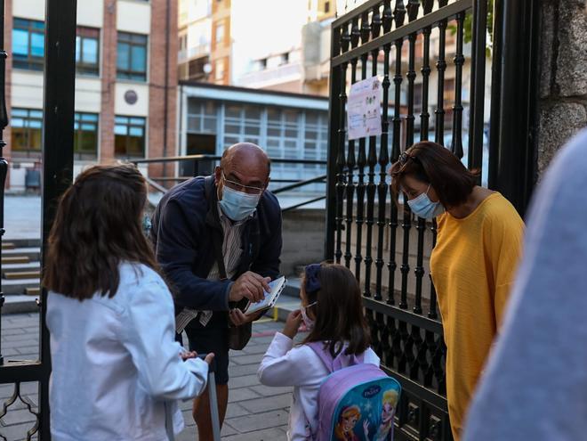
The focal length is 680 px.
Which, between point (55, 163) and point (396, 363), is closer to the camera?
point (55, 163)

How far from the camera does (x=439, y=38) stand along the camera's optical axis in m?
3.85

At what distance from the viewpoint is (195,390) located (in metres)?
2.20

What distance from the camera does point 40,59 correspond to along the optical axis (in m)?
29.8

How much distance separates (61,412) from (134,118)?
30.2 m

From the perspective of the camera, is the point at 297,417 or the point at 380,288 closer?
the point at 297,417

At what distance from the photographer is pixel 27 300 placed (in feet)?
27.7

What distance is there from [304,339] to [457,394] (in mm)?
673

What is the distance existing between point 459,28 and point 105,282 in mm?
2335

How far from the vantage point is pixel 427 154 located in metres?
2.88

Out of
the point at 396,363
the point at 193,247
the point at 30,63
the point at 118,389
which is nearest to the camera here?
the point at 118,389

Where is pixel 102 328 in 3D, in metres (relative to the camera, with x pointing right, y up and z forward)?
(-0.59, -0.33, 2.09)

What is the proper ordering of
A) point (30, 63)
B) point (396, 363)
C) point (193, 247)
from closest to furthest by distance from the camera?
point (193, 247)
point (396, 363)
point (30, 63)

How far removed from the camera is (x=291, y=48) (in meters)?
48.0

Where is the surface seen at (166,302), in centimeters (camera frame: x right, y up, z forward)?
(-40, -26, 214)

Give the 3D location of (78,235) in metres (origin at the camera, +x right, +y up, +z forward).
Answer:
(-0.70, -0.05, 2.19)

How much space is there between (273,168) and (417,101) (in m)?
7.60

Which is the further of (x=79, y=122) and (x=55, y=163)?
(x=79, y=122)

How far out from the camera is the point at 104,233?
218 centimetres

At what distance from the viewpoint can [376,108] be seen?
13.8ft

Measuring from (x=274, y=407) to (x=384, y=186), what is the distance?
191 cm

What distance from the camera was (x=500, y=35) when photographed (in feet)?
11.1

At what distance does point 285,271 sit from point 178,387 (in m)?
8.10
